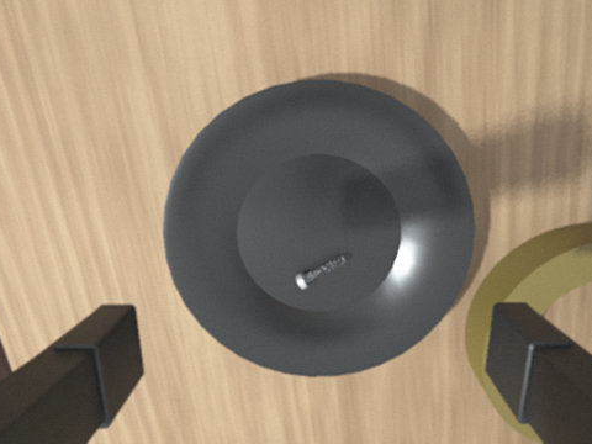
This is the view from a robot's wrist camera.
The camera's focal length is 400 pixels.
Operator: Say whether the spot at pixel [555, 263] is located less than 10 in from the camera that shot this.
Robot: Yep
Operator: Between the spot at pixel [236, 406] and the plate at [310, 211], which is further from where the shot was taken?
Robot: spot at pixel [236, 406]
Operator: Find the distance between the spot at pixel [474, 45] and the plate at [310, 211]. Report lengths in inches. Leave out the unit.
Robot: 4.0
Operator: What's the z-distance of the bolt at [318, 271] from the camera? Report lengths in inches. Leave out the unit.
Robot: 7.5
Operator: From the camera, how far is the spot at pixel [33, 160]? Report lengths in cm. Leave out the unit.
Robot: 19.4
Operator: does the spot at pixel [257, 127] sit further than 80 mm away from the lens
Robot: Yep
